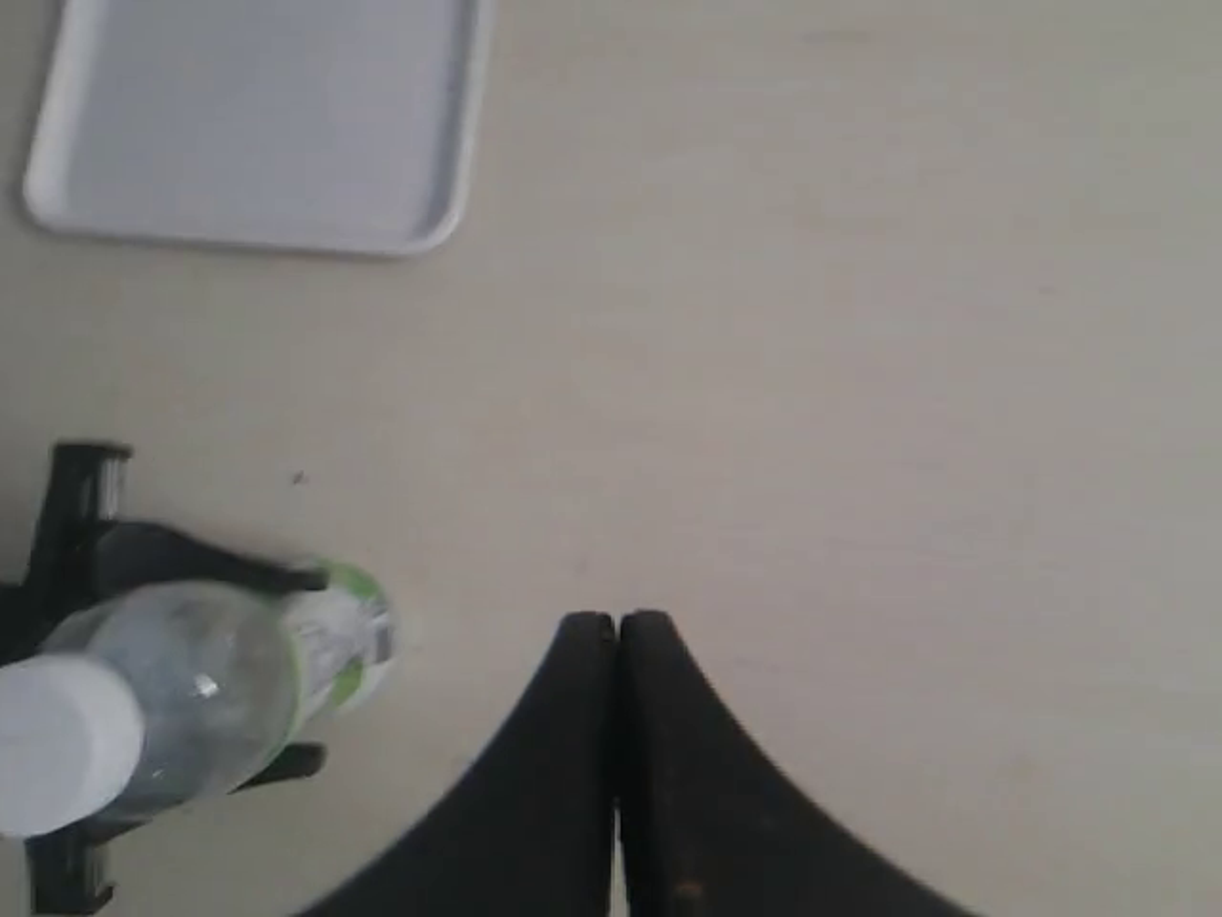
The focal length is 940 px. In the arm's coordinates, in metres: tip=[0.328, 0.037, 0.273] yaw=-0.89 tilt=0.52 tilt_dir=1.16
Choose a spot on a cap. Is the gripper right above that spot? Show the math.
Cap: pixel (69, 711)
Where the gripper would land: (771, 572)
Gap right in the picture ≈ -0.141 m
Gap up in the picture ≈ -0.023 m
Picture right, in the arm's axes = (cos(yaw), sin(yaw)) = (cos(-0.89), sin(-0.89)) = (0.629, -0.777)
Picture up, in the arm's axes = (-sin(yaw), cos(yaw)) = (0.777, 0.629)
Move = gap right · picture right + gap up · picture up = -0.141 · (0.629, -0.777) + (-0.023) · (0.777, 0.629) = (-0.107, 0.095) m
Goal = tip + move = (0.328, 0.037) + (-0.107, 0.095) = (0.221, 0.132) m
Length of the move = √((-0.107)² + 0.095²) = 0.143 m
Lined up (within 0.02 m)? 0.143 ≥ 0.02, so no
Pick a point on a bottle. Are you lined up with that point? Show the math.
Bottle: pixel (167, 692)
Where the gripper would land: (771, 572)
Gap right in the picture ≈ -0.146 m
Gap up in the picture ≈ -0.026 m
Picture right, in the arm's axes = (cos(yaw), sin(yaw)) = (cos(-0.89), sin(-0.89)) = (0.629, -0.777)
Picture up, in the arm's axes = (-sin(yaw), cos(yaw)) = (0.777, 0.629)
Move = gap right · picture right + gap up · picture up = -0.146 · (0.629, -0.777) + (-0.026) · (0.777, 0.629) = (-0.112, 0.097) m
Goal = tip + move = (0.328, 0.037) + (-0.112, 0.097) = (0.216, 0.134) m
Length of the move = √((-0.112)² + 0.097²) = 0.148 m
Lined up (within 0.02 m)? 0.148 ≥ 0.02, so no
